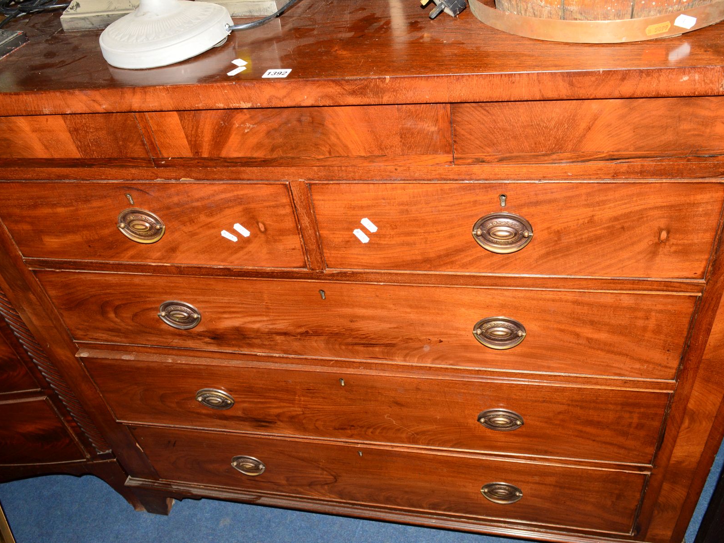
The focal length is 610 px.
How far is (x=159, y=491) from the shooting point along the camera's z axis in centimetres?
144

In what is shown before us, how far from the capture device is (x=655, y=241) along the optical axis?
0.81m

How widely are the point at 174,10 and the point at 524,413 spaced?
86 cm

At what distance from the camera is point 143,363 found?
1.17 m

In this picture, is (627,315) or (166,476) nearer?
(627,315)

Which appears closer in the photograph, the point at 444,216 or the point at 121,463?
the point at 444,216

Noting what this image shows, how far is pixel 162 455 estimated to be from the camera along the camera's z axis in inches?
53.7

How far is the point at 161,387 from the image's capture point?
1.21 metres

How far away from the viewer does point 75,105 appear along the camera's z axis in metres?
0.84

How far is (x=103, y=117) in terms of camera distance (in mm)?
867

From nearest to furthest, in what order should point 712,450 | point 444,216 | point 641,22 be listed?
1. point 641,22
2. point 444,216
3. point 712,450

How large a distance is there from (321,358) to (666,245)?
584mm

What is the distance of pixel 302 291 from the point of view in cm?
100

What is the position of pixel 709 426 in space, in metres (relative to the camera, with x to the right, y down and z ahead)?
(0.57, 0.25, 1.00)

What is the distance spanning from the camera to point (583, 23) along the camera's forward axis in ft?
2.42

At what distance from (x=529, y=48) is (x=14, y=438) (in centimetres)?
132

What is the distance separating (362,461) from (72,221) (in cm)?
70

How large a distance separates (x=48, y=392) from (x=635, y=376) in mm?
1135

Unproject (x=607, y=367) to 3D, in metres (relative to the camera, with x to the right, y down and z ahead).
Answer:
(0.39, 0.15, 0.96)

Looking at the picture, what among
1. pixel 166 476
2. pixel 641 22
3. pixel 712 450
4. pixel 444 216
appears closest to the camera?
pixel 641 22

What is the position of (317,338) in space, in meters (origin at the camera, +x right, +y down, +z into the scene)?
(-0.08, 0.12, 1.07)

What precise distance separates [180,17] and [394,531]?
1.18 metres
